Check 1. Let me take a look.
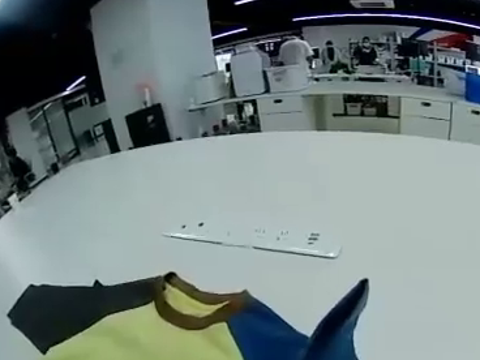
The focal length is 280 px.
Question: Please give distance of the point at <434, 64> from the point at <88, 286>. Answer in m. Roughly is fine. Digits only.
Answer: 5.9

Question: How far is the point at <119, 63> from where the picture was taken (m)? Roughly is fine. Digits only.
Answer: 2.7

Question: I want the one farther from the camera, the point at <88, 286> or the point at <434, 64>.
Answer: point at <434, 64>

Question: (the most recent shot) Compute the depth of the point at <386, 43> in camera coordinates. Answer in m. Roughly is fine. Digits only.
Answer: 4.7

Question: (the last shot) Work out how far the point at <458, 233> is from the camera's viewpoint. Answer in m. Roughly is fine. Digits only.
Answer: 0.3

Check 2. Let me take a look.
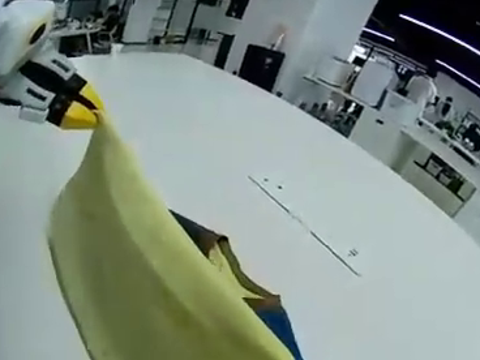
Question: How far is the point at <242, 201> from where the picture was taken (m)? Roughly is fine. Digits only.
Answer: 0.5

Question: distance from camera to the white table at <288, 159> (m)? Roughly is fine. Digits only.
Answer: 0.7

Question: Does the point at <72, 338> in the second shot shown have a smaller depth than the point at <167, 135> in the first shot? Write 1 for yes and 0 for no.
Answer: 1

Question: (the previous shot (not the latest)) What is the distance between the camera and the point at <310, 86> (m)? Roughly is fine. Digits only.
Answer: 2.4

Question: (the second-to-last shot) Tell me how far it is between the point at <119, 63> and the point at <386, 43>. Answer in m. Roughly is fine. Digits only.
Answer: 5.0

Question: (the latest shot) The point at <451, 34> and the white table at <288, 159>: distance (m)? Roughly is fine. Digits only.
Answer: 5.1

